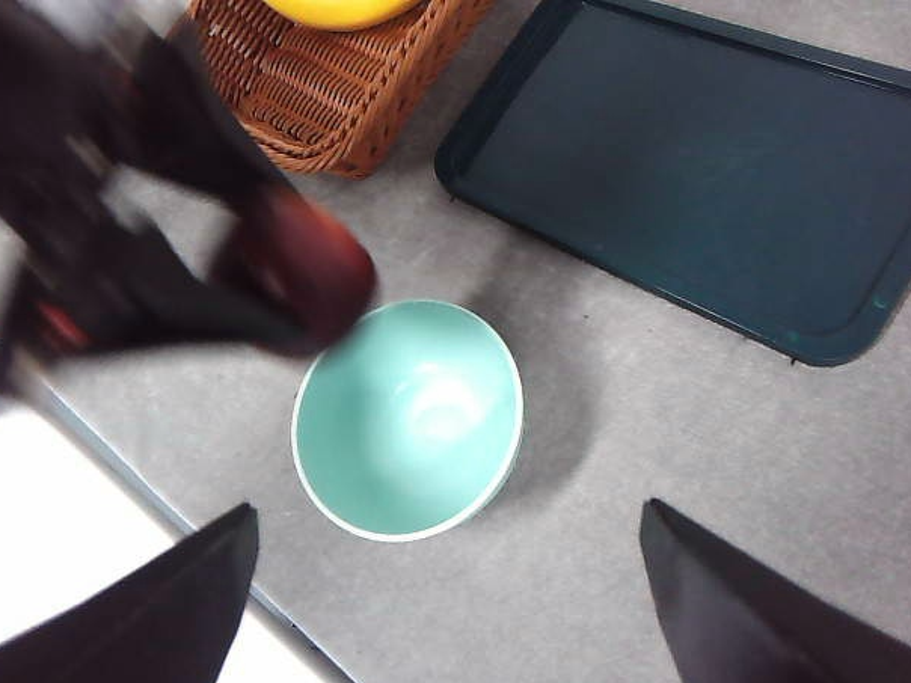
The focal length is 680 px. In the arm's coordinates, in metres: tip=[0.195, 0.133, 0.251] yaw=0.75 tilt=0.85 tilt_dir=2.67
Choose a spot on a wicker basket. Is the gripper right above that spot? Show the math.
Wicker basket: pixel (325, 101)
Where the gripper would land: (621, 609)
Offset right in the image ~ -0.169 m
Offset up in the image ~ 0.331 m
Image right, in the arm's axes = (cos(yaw), sin(yaw)) = (cos(0.75), sin(0.75)) = (0.732, 0.682)
Image up, in the arm's axes = (-sin(yaw), cos(yaw)) = (-0.682, 0.732)
Move = offset right * image right + offset up * image up = -0.169 * (0.732, 0.682) + 0.331 * (-0.682, 0.732) = (-0.349, 0.127) m
Target = tip + move = (0.195, 0.133) + (-0.349, 0.127) = (-0.154, 0.260) m
Distance to move = sqrt((-0.349)**2 + 0.127**2) = 0.371 m
Lined up (within 0.02 m)? 0.371 >= 0.02, so no
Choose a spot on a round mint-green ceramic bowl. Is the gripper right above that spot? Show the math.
Round mint-green ceramic bowl: pixel (409, 413)
Where the gripper would land: (621, 609)
Offset right in the image ~ -0.108 m
Offset up in the image ~ 0.104 m
Image right, in the arm's axes = (cos(yaw), sin(yaw)) = (cos(0.75), sin(0.75)) = (0.732, 0.682)
Image up, in the arm's axes = (-sin(yaw), cos(yaw)) = (-0.682, 0.732)
Move = offset right * image right + offset up * image up = -0.108 * (0.732, 0.682) + 0.104 * (-0.682, 0.732) = (-0.150, 0.002) m
Target = tip + move = (0.195, 0.133) + (-0.150, 0.002) = (0.045, 0.135) m
Distance to move = sqrt((-0.150)**2 + 0.002**2) = 0.150 m
Lined up (within 0.02 m)? 0.150 >= 0.02, so no
